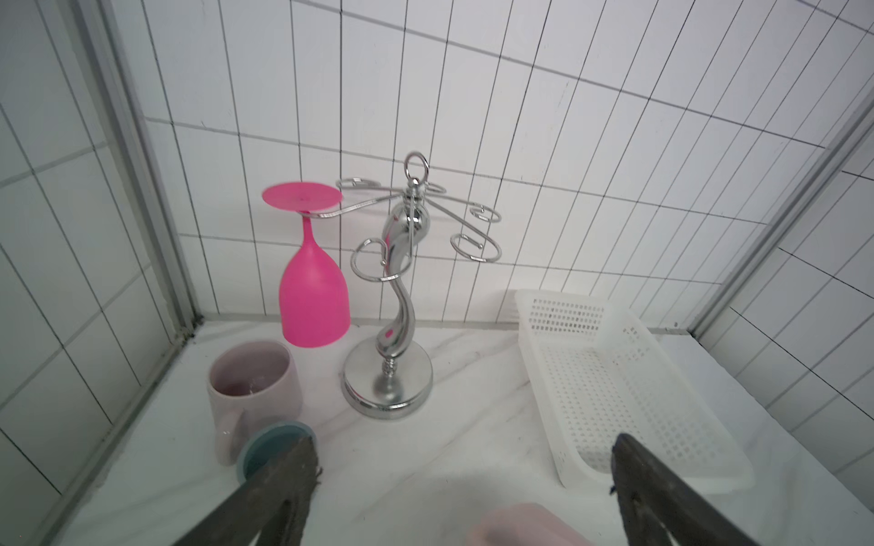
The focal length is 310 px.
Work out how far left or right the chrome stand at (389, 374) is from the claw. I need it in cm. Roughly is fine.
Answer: Left 10 centimeters.
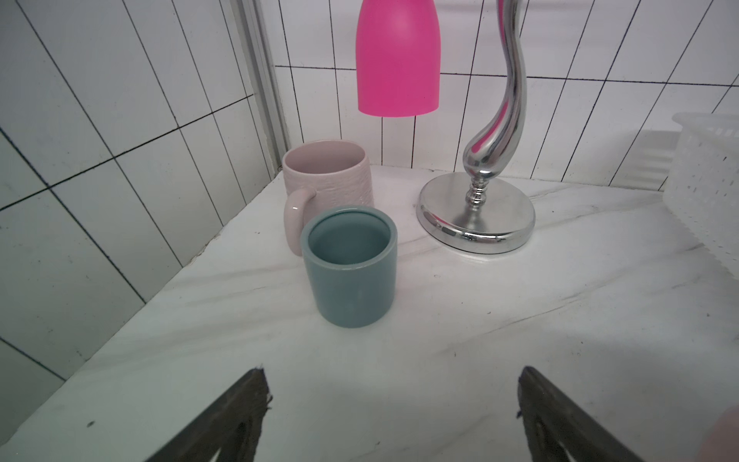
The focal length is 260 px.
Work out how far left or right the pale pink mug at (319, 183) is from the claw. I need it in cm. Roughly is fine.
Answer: Left 6 centimeters.
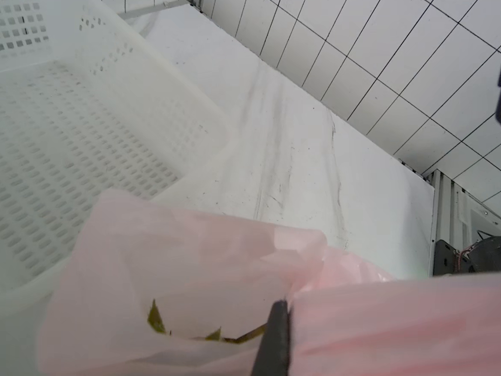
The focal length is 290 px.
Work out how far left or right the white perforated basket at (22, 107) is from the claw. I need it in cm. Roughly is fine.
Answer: Left 32 centimeters.
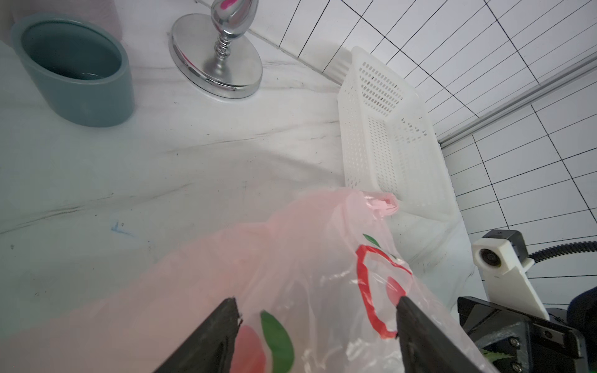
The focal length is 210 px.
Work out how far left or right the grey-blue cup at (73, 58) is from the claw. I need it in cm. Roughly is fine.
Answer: Left 24 centimeters.
